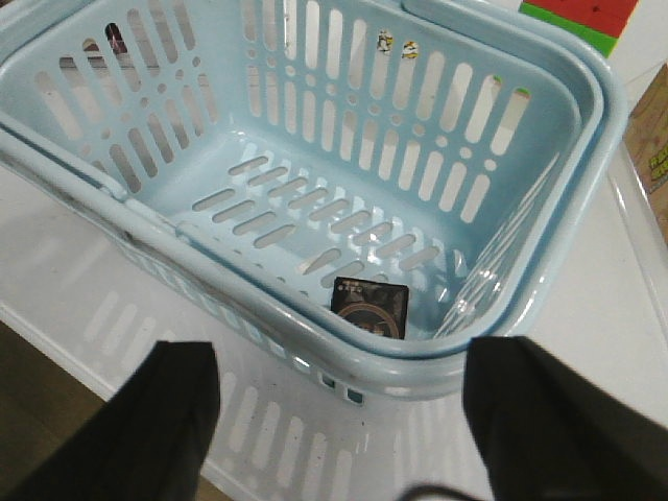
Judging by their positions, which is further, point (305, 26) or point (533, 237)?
point (305, 26)

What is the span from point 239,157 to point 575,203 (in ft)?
1.031

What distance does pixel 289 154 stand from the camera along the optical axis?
470 millimetres

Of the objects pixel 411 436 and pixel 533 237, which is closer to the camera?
pixel 533 237

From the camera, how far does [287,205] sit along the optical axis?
443 millimetres

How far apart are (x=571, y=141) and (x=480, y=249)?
0.477ft

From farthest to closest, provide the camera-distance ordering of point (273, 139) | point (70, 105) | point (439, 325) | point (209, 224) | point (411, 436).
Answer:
point (273, 139)
point (209, 224)
point (439, 325)
point (411, 436)
point (70, 105)

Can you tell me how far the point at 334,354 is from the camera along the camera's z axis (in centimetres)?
18.7

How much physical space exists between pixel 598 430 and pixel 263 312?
0.137 m

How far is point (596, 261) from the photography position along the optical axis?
0.429 meters

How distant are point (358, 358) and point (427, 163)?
24.9 centimetres

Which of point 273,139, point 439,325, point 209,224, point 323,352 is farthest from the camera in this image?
point 273,139

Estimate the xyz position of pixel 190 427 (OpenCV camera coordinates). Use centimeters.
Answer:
(-2.4, 3.3, 9.0)

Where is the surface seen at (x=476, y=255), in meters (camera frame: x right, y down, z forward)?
(0.114, 0.013, 0.401)

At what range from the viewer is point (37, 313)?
0.390 metres

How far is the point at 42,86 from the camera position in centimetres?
30.4

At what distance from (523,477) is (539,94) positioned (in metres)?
0.268

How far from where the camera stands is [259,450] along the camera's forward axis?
1.125 ft

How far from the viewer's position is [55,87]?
0.312 metres

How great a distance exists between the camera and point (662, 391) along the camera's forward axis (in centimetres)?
37.2

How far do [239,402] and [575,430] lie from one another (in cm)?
30.8

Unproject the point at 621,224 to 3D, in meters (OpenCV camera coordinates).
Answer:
(0.252, -0.012, 0.450)

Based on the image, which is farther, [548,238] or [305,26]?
[305,26]
